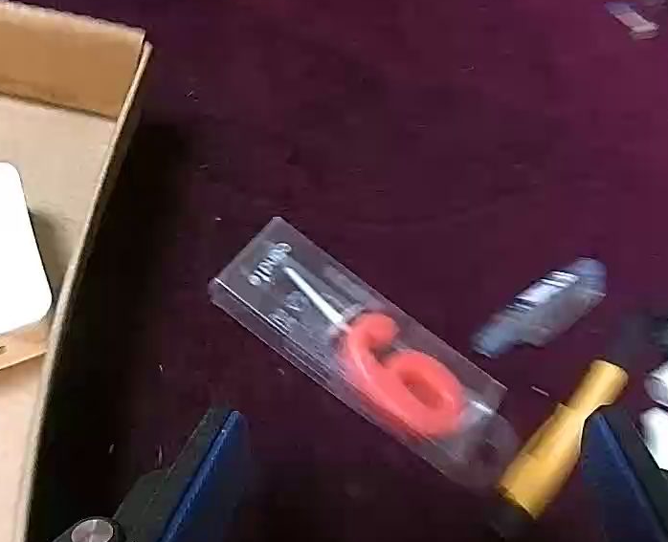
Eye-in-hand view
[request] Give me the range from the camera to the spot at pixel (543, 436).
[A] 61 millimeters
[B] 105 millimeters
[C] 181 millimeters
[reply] [C] 181 millimeters
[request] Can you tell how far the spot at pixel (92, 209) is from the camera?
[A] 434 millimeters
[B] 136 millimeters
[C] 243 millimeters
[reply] [B] 136 millimeters
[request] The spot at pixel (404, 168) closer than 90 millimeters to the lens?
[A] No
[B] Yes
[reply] [A] No
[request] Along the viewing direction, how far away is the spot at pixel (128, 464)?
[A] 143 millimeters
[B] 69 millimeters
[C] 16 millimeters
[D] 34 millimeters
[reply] [A] 143 millimeters
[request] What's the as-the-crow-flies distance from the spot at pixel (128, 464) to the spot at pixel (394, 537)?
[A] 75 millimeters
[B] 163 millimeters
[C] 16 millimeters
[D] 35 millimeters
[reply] [A] 75 millimeters
